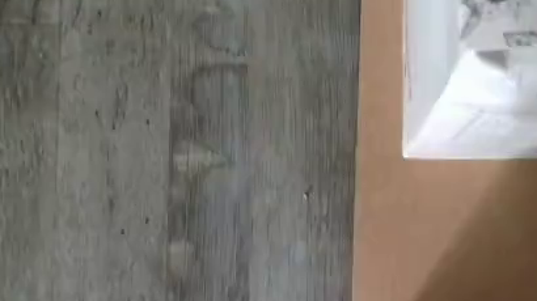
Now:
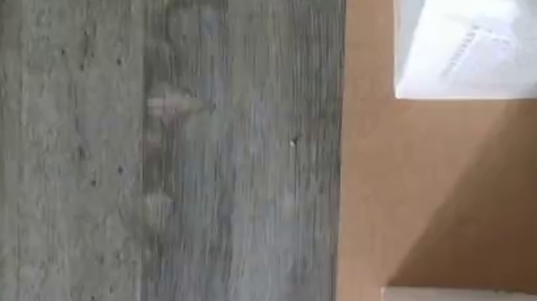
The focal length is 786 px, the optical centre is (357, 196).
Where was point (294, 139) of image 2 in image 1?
[306, 192]
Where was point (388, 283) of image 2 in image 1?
out of view
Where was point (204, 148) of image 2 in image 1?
[225, 200]
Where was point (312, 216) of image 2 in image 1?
[323, 262]
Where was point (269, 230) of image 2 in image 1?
[283, 276]
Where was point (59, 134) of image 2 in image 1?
[91, 187]
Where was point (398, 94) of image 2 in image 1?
[406, 154]
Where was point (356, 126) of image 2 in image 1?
[368, 182]
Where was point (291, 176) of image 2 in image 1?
[304, 225]
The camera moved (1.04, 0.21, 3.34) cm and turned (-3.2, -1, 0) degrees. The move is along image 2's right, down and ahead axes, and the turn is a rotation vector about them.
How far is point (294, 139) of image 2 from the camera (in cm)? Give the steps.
In image 1: (306, 192)
Lens distortion: small
Corrected for the turn = (306, 192) rotated by (3.2, 1, 0) degrees = (320, 148)
Parallax in x = 320 − 294 = 26 px
Pixels from centre = 320 − 357 = -37 px
Depth = (focal length × move right − pixels from centre × move ahead) ÷ parallax = (786 × 1.04 − (-37) × 3.34) ÷ 26 = (817.44 − (-123.58)) ÷ 26 = 941.02 ÷ 26 = 36.2 cm
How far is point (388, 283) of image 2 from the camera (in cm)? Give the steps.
In image 1: out of view, so can't triangulate
Depth ≈ 29.0 cm
